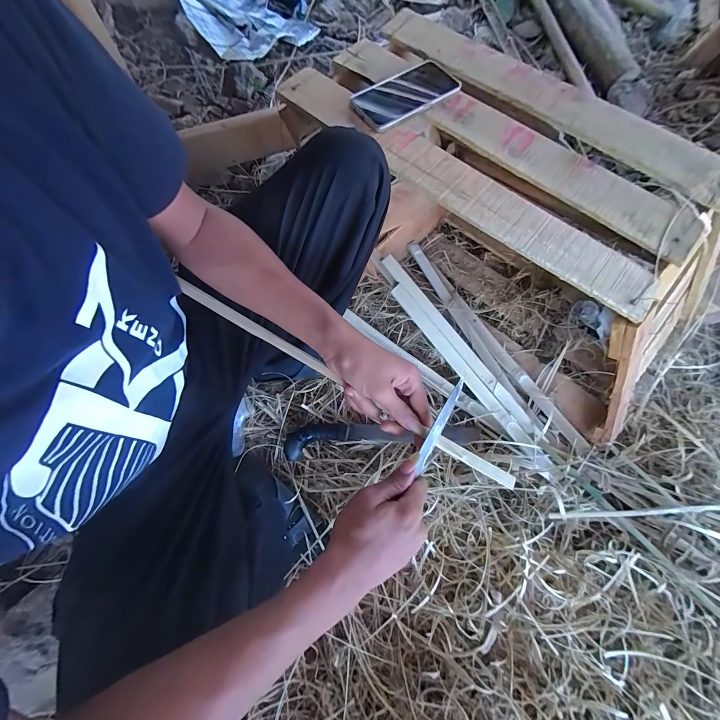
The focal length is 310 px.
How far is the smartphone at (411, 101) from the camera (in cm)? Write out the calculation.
Opposite edges: (357, 116), (446, 72)
Actual size across the line of sight ≈ 15.2 cm
Size in the image = √((446 - 357)² + (116 - 72)²) = 99 px
Distance = focal length × actual size / size in the image = 310 × 15.2 / 99 = 47.6 cm
